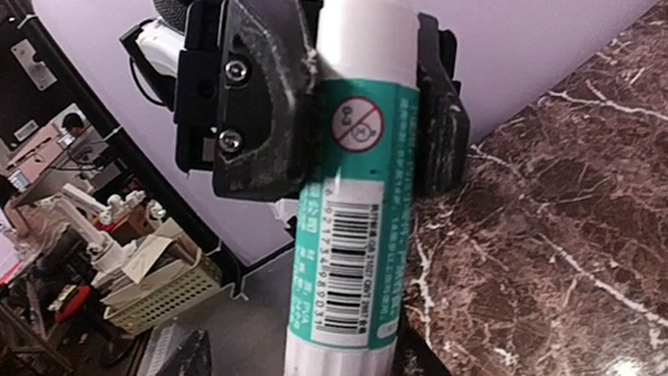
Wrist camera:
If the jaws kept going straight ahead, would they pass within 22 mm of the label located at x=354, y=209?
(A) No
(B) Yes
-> A
